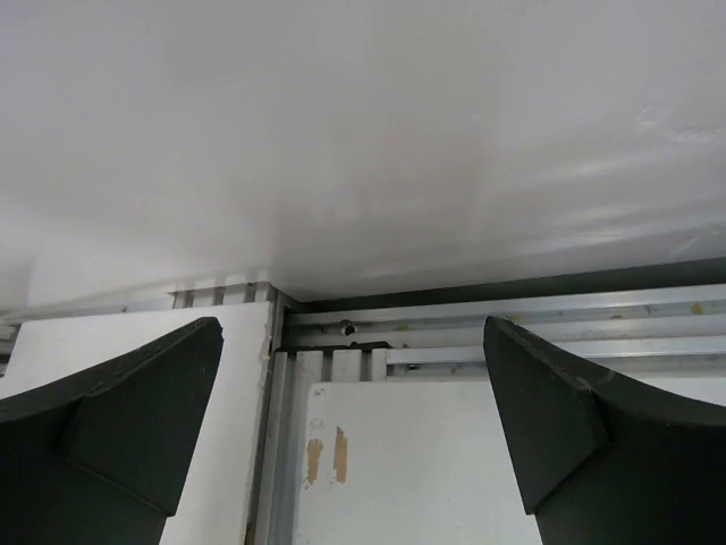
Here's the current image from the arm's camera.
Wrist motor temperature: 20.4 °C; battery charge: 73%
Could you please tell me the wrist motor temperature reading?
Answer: 20.4 °C
Let me know the depth of pixel (504, 178). I need it in centimetres.
Answer: 21.4 centimetres
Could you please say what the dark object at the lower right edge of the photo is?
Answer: A gripper finger
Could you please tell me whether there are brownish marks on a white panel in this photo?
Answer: Yes, there are brownish marks on one of the white panels.
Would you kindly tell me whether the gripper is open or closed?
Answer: It is open.
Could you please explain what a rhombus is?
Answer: A rhombus is a flat four-sided shape whose sides are all equal in length.
